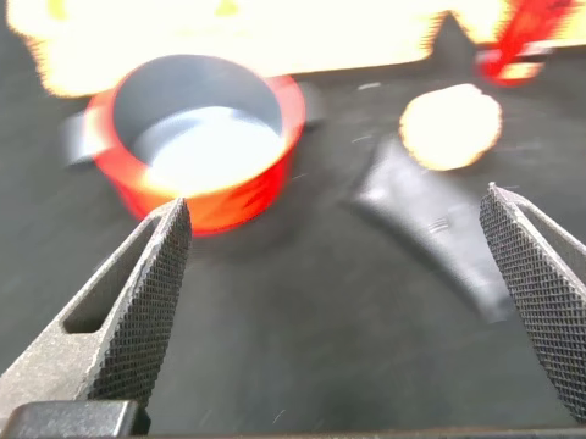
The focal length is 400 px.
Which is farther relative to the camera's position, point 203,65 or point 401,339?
point 203,65

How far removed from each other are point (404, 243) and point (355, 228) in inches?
1.67

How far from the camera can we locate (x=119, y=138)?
1.033 feet

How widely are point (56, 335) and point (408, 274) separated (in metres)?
0.276

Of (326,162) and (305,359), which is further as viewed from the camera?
(326,162)

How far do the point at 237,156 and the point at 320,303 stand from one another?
152mm

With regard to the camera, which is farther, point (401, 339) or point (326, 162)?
point (326, 162)

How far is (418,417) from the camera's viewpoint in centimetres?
26.0

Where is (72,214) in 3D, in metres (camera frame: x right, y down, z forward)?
(-0.174, -0.004, 0.315)

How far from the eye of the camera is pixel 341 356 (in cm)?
27.6

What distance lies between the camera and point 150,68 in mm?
326

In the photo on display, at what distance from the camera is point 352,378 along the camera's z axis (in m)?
0.269

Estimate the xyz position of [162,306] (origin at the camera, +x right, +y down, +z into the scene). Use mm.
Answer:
(-32, 22, 98)

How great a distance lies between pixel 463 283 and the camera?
12.34 inches

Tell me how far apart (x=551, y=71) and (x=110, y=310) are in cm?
55.0

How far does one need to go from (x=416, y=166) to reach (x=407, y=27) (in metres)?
0.159

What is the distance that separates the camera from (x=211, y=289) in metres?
0.293

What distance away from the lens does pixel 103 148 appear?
28.0cm

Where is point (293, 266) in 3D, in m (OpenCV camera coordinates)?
(0.001, 0.037, 0.308)

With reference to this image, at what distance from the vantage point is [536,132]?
1.332 feet

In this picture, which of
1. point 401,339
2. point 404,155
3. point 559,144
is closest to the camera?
point 401,339

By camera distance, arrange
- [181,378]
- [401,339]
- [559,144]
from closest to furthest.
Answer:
[181,378] → [401,339] → [559,144]

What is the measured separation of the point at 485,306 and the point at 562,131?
0.239 m
